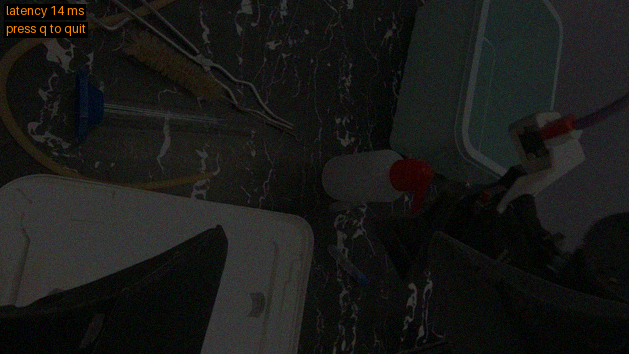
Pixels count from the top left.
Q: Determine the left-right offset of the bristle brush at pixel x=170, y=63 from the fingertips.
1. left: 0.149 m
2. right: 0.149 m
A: 1
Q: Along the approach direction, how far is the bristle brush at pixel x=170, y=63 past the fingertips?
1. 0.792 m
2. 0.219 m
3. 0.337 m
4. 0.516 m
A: 2
